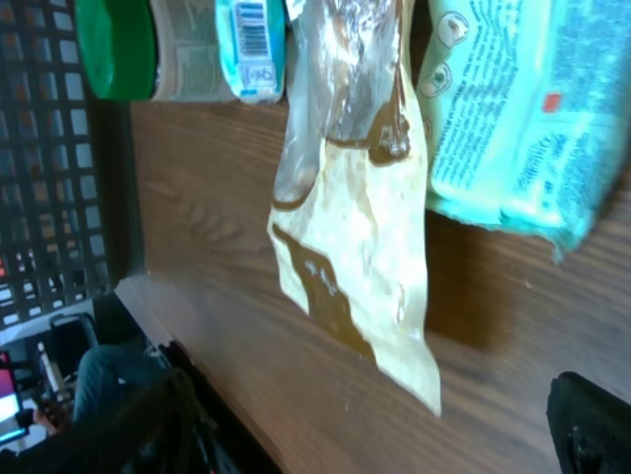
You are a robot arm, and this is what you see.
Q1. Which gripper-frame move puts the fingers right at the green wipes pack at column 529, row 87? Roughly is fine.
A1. 0.05 meters to the right / 0.06 meters up / 0.06 meters forward.

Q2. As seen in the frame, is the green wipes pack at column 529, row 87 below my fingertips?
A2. No.

